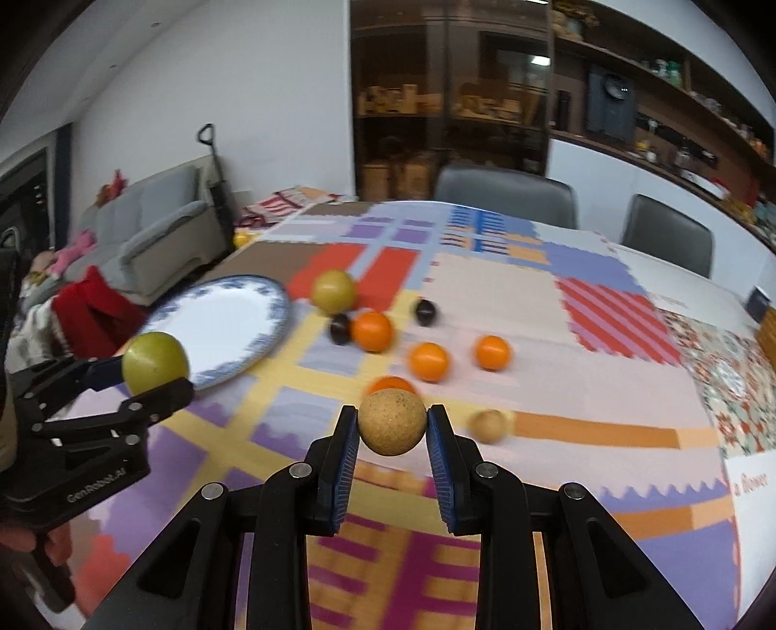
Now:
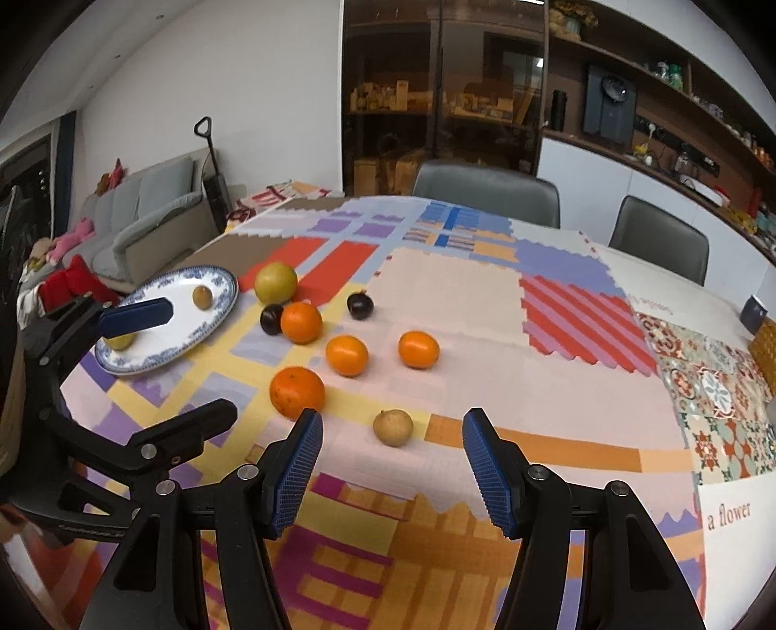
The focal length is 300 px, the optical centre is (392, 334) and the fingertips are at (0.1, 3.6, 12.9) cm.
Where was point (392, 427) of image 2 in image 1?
[493, 426]
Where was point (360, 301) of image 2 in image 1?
[427, 308]
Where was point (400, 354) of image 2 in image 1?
[476, 357]
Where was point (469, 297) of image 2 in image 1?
[517, 300]
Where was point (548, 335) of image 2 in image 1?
[590, 333]
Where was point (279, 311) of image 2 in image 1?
[345, 320]
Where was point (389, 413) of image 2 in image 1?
[487, 413]
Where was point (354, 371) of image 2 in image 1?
[438, 377]
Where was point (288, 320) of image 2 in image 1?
[362, 329]
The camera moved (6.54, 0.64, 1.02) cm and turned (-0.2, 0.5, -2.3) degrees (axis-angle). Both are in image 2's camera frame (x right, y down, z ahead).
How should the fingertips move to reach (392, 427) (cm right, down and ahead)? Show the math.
Match in image 1: (493, 426)
Lens distortion: too large to triangulate
Depth ≈ 18.6 cm
Right of the camera ≈ 0.0 cm
Down from the camera ≈ 6.0 cm
From the fingertips = (right, down, depth) − fingertips = (0.0, 6.0, 18.6) − (0.1, 3.6, 12.9) = (-0.1, 2.4, 5.7) cm
Would closing now pinch that exact spot? no
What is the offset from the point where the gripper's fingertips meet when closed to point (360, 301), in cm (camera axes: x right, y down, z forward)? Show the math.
Match in image 1: (427, 308)
Lens distortion: small
Corrected for the turn = (427, 308) rotated by (0.2, -0.5, 2.3) degrees = (425, 308)
Parallax in x = 425 − 360 = 65 px
Pixels from centre = 425 − 392 = 33 px
Depth = (focal length × move right − pixels from centre × move ahead) ÷ parallax = (300 × 6.54 − 33 × 1.02) ÷ 65 = (1962 − 33.66) ÷ 65 = 1928.34 ÷ 65 = 29.7 cm
Right of the camera = (x − centre x) × depth ÷ focal length = (360 − 392) × 29.7 ÷ 300 = -3.2 cm
Down from the camera = (y − centre y) × depth ÷ focal length = (301 − 334) × 29.7 ÷ 300 = -3.3 cm
From the fingertips = (right, down, depth) − fingertips = (-3.2, -3.3, 29.7) − (0.1, 3.6, 12.9) = (-3.3, -6.9, 16.8) cm
Would closing now pinch that exact spot? no
